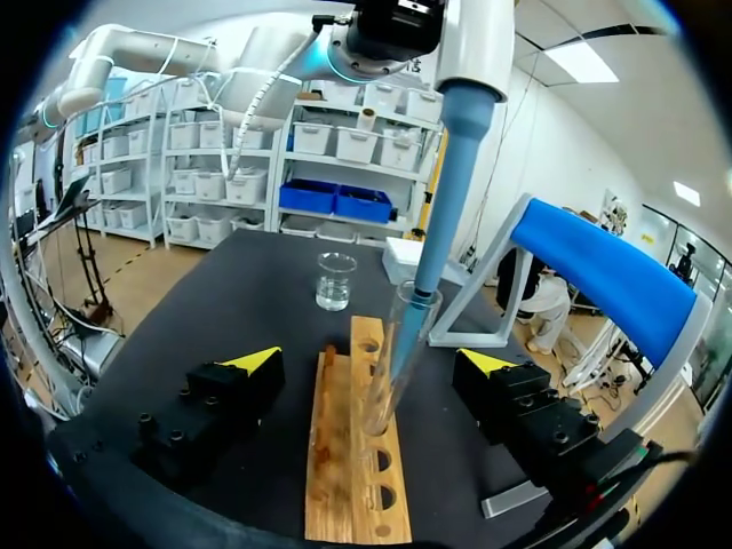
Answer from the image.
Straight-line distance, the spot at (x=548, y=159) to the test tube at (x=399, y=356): 3.3 m.
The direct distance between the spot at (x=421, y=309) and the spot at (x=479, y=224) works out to 2.7 m.
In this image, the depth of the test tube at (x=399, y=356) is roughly 0.1 m.
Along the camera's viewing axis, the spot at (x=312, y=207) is 1.7 m out.
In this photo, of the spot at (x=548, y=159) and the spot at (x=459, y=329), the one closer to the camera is the spot at (x=459, y=329).
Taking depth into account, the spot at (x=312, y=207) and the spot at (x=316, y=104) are 0.8 m apart.
